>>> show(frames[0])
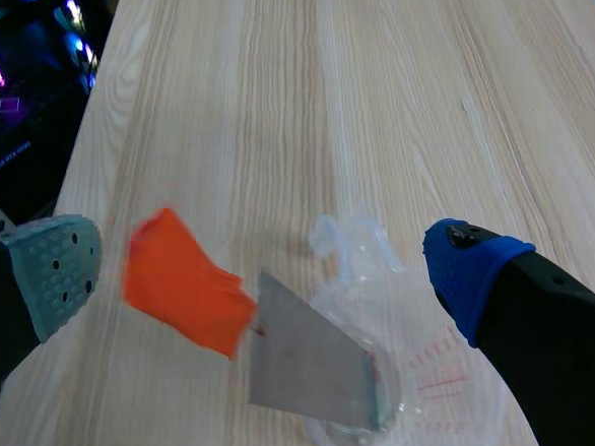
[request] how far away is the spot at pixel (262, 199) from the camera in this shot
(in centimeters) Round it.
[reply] 30
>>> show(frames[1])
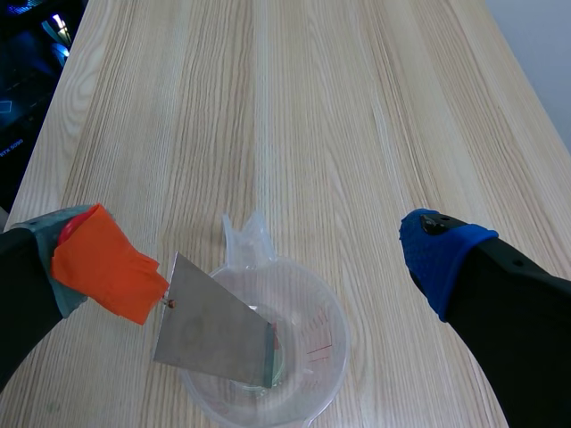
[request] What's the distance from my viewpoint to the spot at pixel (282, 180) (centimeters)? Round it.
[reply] 34
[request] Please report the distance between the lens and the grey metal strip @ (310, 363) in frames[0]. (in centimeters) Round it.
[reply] 24
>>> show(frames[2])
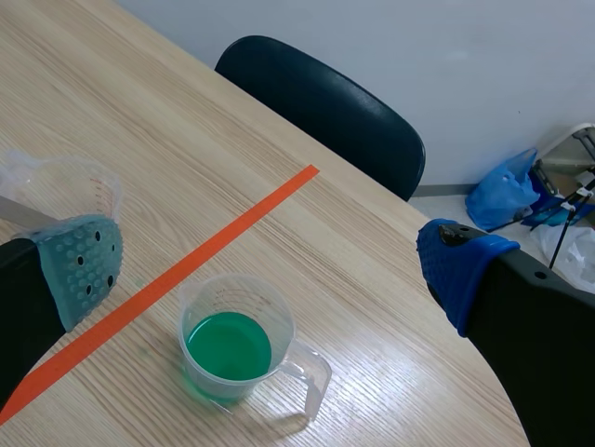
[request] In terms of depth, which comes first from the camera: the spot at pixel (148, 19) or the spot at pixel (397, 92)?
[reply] spot at pixel (148, 19)
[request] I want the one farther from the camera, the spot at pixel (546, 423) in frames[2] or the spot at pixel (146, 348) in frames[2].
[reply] spot at pixel (146, 348) in frames[2]
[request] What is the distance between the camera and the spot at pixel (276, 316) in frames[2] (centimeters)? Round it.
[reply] 32
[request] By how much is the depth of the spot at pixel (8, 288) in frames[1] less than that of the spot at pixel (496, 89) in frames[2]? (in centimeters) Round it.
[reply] 131
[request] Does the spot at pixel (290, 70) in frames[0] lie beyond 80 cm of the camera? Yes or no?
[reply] No.
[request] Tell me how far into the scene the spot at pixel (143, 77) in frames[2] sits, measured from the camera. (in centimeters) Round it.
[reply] 59
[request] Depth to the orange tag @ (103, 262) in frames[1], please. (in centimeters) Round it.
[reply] 9
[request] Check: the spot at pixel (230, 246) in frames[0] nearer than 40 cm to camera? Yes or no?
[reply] Yes.
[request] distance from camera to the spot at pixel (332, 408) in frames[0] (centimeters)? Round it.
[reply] 23
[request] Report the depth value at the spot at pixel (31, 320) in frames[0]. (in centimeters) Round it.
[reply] 9
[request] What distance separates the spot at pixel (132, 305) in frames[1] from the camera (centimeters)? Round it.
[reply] 9
